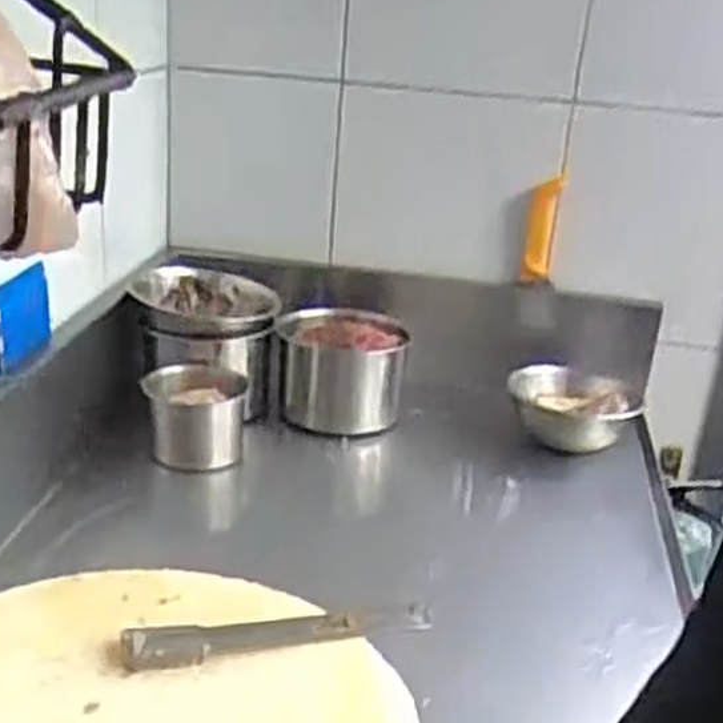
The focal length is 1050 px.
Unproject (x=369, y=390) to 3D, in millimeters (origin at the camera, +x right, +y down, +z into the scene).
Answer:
(10, 38, 1336)

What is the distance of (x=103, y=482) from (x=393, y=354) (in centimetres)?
38.0

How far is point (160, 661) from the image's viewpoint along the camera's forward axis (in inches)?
27.53

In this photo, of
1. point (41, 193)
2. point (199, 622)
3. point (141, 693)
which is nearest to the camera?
point (41, 193)

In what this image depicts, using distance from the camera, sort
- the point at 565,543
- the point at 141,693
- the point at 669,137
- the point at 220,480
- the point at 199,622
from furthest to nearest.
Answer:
the point at 669,137, the point at 220,480, the point at 565,543, the point at 199,622, the point at 141,693

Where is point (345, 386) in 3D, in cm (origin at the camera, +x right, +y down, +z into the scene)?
(-2.1, 3.3, 132.4)

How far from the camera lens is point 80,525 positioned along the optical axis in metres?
1.127

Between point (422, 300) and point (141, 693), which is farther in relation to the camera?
point (422, 300)

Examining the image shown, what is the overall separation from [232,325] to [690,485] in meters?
0.678

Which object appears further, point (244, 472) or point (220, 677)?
point (244, 472)

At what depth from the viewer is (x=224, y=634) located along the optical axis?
72.5 cm

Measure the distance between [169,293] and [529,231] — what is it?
1.593 feet

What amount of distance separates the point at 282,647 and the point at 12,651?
0.188 metres

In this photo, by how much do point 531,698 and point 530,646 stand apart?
7.6 cm

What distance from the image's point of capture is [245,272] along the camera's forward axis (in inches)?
56.76

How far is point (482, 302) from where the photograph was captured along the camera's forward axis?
4.857 feet

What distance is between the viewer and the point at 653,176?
1.448m

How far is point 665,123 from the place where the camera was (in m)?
1.423

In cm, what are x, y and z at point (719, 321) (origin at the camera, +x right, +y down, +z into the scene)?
(50.7, -5.3, 152.3)

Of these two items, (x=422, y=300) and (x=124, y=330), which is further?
(x=422, y=300)

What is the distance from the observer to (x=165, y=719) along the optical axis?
667mm

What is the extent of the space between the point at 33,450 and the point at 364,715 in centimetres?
54.4

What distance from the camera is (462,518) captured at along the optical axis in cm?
118.7
